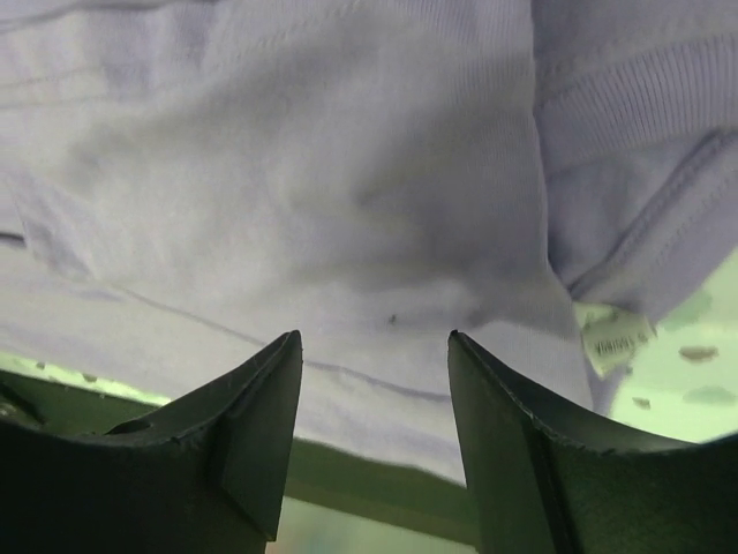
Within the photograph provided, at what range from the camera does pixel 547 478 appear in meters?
0.063

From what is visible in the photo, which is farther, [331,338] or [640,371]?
[331,338]

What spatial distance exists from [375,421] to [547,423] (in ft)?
0.577

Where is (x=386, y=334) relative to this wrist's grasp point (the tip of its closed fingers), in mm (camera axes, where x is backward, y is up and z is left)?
(-35, -2, -5)

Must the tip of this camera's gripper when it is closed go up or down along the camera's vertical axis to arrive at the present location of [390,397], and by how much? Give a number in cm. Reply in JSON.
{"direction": "down", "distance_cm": 3.7}

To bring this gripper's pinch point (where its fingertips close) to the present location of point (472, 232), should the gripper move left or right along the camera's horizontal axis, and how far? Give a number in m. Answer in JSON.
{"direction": "right", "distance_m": 0.029}

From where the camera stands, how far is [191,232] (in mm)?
169

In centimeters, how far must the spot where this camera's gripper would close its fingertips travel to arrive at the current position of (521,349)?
5.4

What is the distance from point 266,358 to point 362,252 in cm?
5.2

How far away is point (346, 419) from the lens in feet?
0.814

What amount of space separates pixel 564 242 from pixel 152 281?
167 mm

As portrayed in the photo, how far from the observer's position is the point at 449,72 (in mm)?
100

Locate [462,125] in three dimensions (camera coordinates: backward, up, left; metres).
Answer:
(-0.109, 0.038, -0.020)

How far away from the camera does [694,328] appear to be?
137 millimetres

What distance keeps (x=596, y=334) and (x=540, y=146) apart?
0.071 metres

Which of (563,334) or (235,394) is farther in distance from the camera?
(563,334)

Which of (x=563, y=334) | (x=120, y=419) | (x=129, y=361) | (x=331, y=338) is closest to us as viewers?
(x=563, y=334)

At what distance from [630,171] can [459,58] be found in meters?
0.050

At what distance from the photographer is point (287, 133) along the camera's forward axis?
129 mm

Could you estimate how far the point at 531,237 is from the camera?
12.6 cm

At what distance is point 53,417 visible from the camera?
16.51 inches

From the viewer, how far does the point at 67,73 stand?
0.445 feet

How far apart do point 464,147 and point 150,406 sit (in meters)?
0.309

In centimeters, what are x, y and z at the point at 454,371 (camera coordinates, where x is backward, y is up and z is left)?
(-13.4, -2.6, -2.3)

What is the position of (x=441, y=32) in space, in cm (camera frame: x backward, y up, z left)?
(-9.5, 5.3, -1.3)

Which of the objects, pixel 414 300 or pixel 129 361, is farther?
pixel 129 361

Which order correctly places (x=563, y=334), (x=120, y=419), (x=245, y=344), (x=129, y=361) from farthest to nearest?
1. (x=120, y=419)
2. (x=129, y=361)
3. (x=245, y=344)
4. (x=563, y=334)
